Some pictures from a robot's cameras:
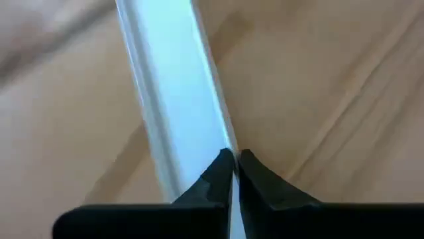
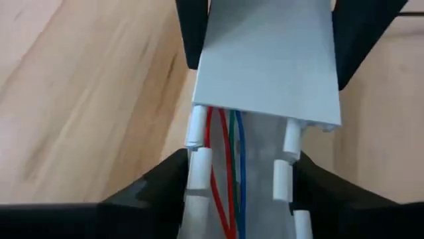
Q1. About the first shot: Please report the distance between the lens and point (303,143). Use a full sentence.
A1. Point (303,143) is at a depth of 15.4 cm.

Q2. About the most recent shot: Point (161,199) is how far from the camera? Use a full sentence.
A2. The estimated depth of point (161,199) from the camera is 6.5 cm.

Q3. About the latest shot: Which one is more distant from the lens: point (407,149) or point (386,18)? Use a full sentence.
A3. In terms of distance to the camera, between point (407,149) and point (386,18) the larger belongs to point (407,149).

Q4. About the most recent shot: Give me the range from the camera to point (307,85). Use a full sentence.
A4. The camera sees point (307,85) at a depth of 7.6 cm.

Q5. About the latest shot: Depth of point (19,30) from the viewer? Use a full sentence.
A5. From the lens, point (19,30) is about 10.8 cm away.

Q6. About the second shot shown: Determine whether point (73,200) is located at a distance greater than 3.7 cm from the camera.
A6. yes

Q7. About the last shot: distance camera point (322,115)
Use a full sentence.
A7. The z-distance from the camera to point (322,115) is 7.2 cm.

